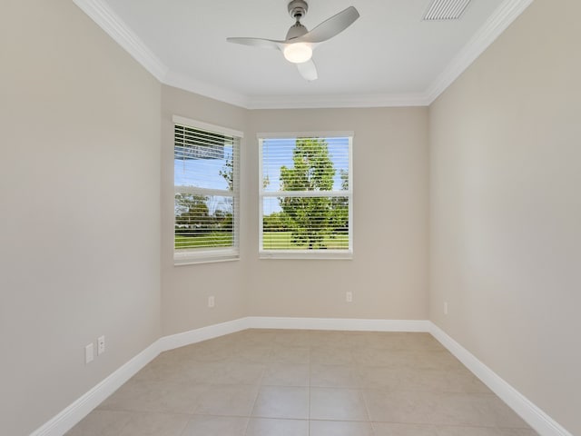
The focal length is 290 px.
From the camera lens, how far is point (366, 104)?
3.48 meters

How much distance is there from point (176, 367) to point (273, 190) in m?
2.11

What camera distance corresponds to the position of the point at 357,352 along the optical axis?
2902 mm

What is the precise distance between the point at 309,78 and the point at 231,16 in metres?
0.71

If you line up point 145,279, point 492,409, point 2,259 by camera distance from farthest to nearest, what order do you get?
point 145,279 > point 492,409 > point 2,259

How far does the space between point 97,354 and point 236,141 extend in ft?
8.14

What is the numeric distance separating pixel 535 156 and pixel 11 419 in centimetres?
324

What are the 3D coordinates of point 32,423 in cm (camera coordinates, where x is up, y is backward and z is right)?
(-110, -158, -139)

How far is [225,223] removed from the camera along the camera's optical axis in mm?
3439

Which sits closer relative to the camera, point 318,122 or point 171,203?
point 171,203

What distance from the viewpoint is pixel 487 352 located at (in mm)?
2311

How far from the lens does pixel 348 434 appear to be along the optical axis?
5.82 feet

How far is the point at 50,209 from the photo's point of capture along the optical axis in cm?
169

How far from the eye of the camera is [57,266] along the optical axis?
5.71 feet

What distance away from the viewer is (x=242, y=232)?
3.53m

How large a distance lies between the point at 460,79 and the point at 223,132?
96.7 inches

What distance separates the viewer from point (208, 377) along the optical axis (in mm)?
2432

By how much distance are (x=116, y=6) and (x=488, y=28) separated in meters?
2.70

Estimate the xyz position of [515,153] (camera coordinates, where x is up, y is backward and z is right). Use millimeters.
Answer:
(443, -2004, 1534)

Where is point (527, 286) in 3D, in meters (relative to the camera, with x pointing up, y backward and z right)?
(-0.44, -1.89, 1.53)

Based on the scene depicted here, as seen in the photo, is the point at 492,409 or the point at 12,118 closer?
the point at 12,118

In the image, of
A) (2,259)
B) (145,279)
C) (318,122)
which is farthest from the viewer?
(318,122)

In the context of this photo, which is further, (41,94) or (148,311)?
(148,311)
